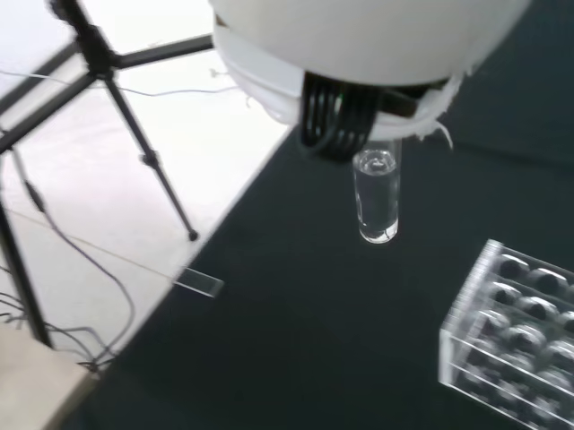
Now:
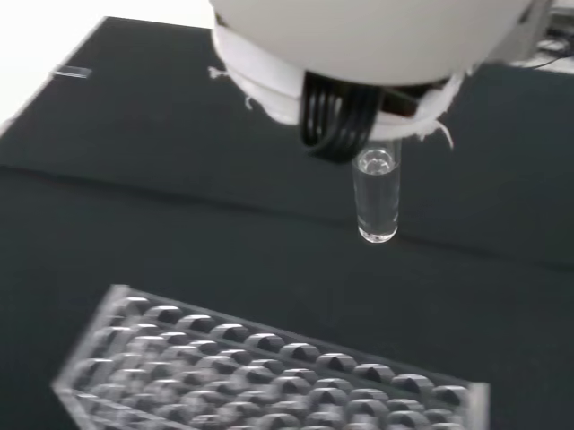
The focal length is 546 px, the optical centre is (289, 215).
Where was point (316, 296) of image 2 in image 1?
out of view
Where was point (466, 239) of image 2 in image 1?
out of view
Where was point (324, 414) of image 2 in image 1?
out of view
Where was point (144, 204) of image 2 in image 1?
[473, 162]
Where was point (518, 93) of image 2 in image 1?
out of view
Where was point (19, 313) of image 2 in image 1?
[360, 254]
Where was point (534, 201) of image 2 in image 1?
out of view
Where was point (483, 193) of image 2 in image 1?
out of view
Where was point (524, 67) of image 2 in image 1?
out of view
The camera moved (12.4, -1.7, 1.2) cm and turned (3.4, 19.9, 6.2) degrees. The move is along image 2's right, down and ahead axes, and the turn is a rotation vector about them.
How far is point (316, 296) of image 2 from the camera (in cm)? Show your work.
Match in image 1: out of view, so can't triangulate
Depth: about 46.8 cm
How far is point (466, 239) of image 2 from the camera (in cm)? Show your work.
Match in image 1: out of view, so can't triangulate
Depth: about 51.3 cm
